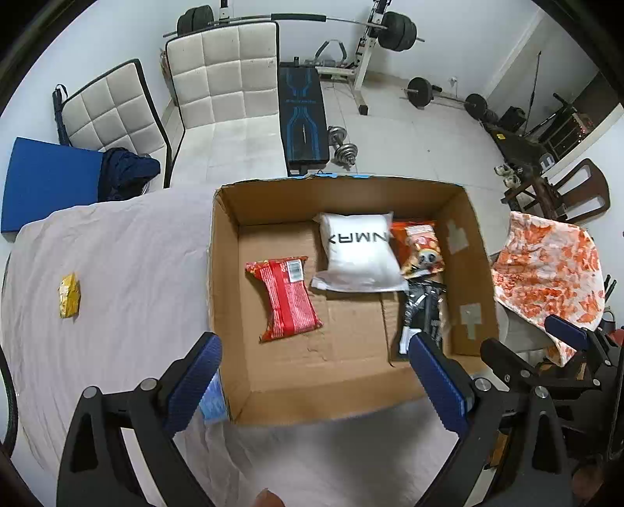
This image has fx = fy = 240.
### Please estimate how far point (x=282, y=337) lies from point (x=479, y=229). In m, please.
About 0.306 metres.

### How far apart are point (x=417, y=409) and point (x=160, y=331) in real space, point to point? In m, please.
About 0.407 metres.

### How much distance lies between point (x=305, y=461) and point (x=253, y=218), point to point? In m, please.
About 0.360 metres.

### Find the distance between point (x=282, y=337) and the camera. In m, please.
About 0.306 metres.

